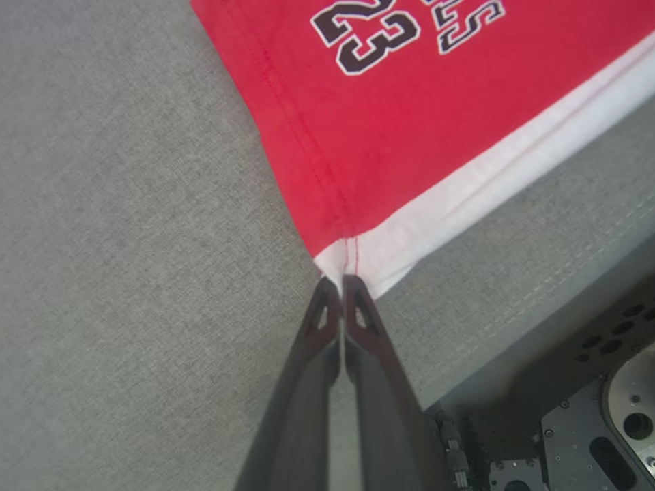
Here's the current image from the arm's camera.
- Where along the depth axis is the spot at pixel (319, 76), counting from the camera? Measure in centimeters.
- 13.4 centimeters.
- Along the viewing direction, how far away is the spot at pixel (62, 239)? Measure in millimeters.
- 167 millimeters.
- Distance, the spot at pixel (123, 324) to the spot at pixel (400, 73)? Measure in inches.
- 6.3 inches.
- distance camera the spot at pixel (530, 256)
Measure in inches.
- 5.4 inches.
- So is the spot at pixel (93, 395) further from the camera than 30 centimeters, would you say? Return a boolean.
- False
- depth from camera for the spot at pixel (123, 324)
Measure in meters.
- 0.156 meters.
